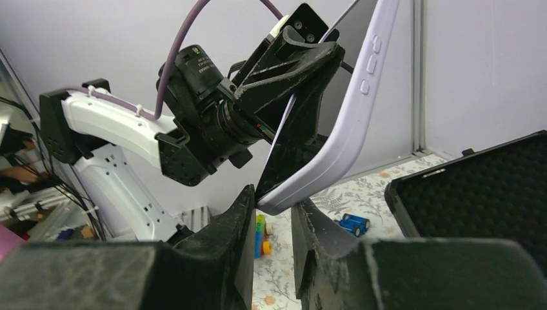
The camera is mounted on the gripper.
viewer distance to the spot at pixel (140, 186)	49.0 cm
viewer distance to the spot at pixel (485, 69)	64.3 cm
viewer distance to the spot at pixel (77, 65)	64.5 cm
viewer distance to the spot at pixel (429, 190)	47.2 cm
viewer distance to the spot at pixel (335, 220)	61.3 cm
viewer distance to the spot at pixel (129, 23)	63.7 cm
